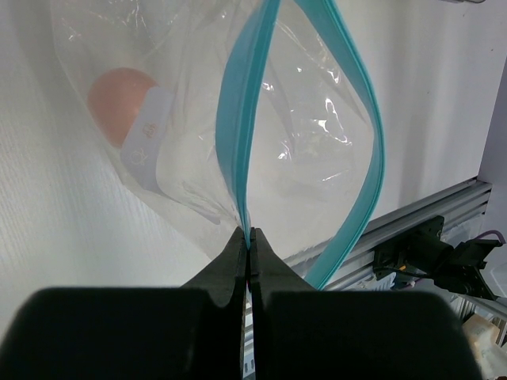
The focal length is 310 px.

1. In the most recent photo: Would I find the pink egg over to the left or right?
left
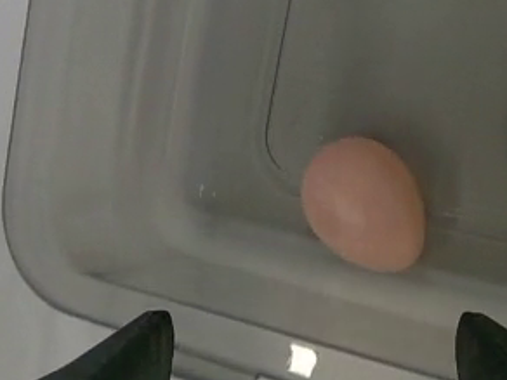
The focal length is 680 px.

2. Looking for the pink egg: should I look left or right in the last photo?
right
